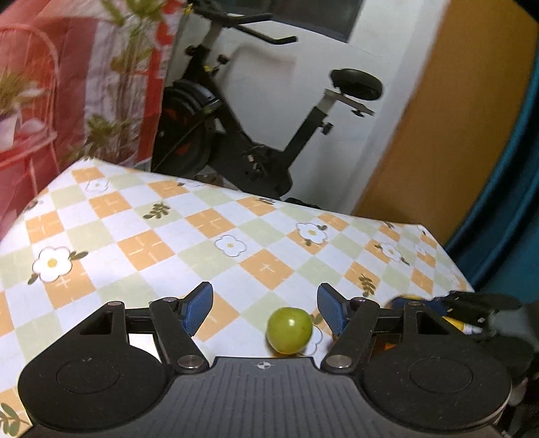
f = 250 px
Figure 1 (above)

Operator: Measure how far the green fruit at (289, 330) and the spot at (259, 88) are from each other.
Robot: 1231mm.
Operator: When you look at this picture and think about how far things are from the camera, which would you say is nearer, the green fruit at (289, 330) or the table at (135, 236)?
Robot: The green fruit.
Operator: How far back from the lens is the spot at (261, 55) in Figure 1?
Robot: 1059mm.
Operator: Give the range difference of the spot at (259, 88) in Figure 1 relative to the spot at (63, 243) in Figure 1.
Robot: 907mm.
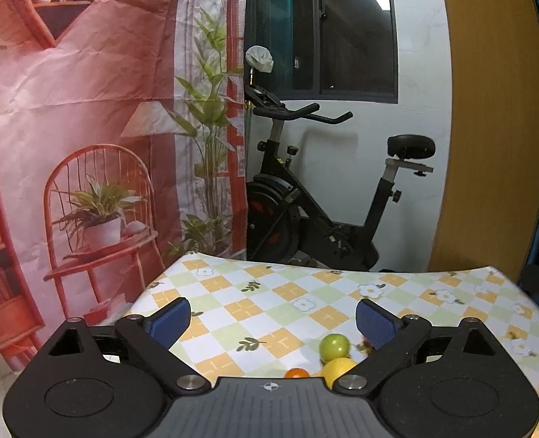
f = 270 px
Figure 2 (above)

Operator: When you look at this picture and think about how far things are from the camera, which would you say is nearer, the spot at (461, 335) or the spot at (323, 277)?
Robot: The spot at (461, 335).
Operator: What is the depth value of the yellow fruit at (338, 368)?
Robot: 295mm.
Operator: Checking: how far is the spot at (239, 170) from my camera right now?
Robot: 1276mm.
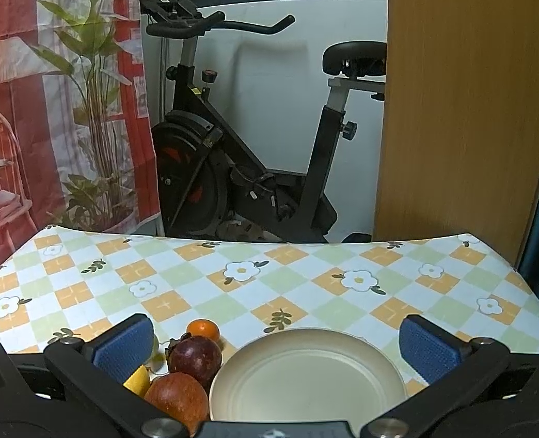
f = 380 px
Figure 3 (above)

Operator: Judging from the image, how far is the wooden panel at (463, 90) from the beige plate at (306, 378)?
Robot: 524mm.
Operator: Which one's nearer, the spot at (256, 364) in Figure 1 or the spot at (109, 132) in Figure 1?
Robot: The spot at (256, 364) in Figure 1.
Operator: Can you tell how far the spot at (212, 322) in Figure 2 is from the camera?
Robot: 454mm.
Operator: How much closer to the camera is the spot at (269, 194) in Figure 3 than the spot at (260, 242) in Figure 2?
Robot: 423mm.
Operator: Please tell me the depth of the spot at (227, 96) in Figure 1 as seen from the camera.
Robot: 1214mm.
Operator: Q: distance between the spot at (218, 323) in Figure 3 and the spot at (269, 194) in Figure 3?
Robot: 597mm.
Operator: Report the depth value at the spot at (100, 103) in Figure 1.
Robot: 638mm.
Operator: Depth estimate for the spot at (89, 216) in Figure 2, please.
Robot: 733mm.
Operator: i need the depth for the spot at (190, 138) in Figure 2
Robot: 1016mm.
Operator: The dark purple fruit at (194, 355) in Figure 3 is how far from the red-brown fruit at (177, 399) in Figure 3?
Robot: 64mm.
